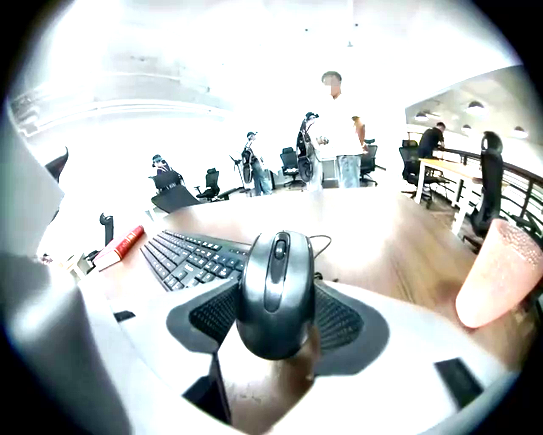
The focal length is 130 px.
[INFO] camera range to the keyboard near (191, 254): 0.23m
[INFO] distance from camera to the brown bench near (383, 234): 0.19m
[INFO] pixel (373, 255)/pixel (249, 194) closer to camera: Pixel (373, 255)
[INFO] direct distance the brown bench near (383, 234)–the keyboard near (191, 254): 0.37m
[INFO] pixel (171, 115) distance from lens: 2.26m
